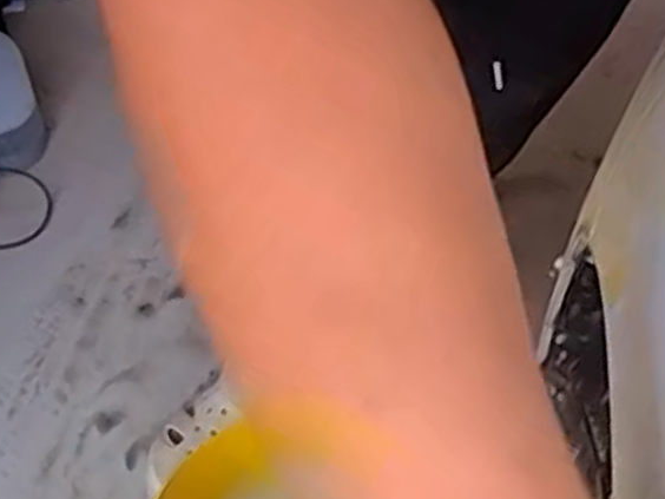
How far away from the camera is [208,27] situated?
0.218 meters

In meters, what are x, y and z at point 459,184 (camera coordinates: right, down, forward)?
(0.031, -0.017, 0.215)

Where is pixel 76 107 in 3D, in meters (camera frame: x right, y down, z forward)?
(-0.403, -0.224, 1.330)

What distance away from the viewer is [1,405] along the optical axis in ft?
3.459

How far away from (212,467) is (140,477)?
28.0cm

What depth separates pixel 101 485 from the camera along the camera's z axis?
1.004 meters

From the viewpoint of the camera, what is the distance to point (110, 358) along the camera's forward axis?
1.094 metres

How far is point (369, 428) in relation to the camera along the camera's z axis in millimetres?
187

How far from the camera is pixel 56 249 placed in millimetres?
1200

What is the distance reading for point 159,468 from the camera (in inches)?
38.51

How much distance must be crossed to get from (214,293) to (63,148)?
1.164m

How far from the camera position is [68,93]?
4.379 feet

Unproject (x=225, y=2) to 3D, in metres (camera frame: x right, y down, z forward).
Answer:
(-0.028, -0.064, 0.217)

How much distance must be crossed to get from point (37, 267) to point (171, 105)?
1.026 meters

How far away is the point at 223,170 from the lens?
212mm

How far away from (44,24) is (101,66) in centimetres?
19.5
